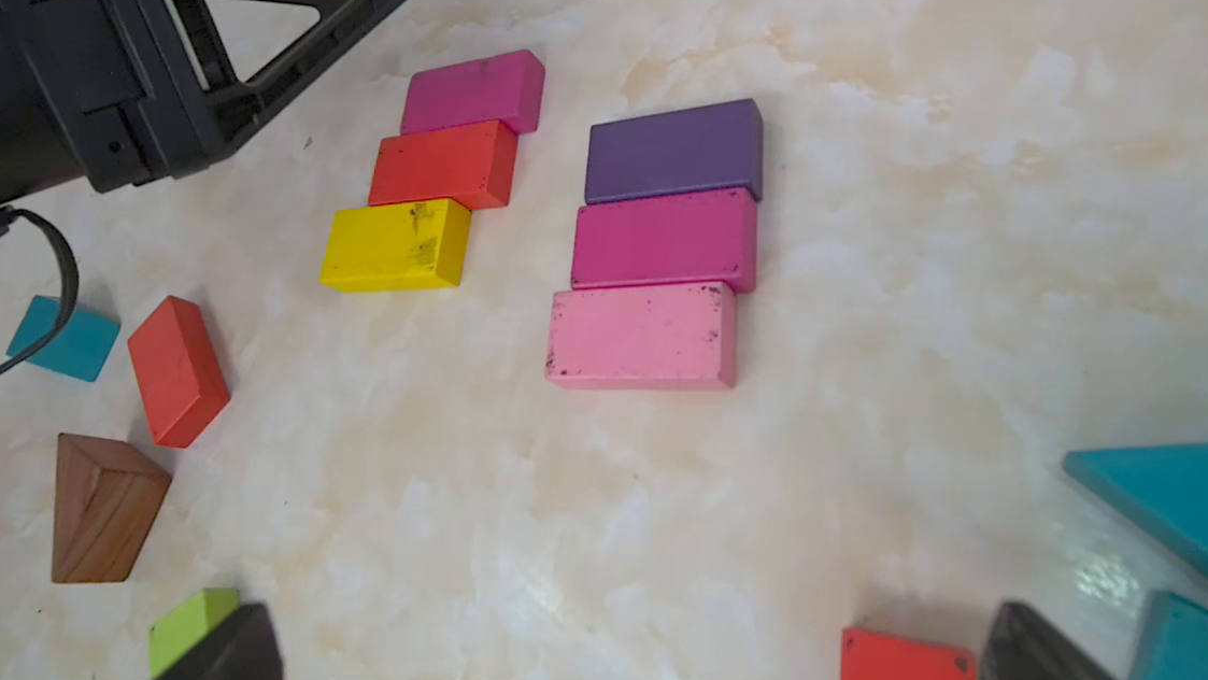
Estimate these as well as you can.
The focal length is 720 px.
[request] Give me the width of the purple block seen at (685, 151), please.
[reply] around 2.8 centimetres
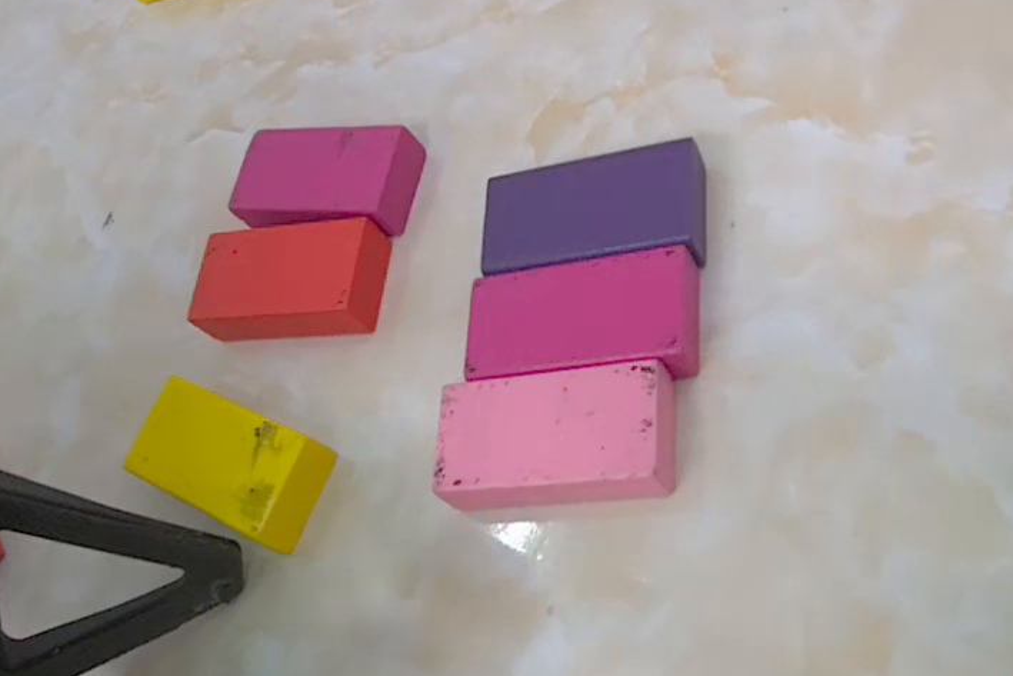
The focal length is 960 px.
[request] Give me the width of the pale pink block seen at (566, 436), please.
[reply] around 3.1 centimetres
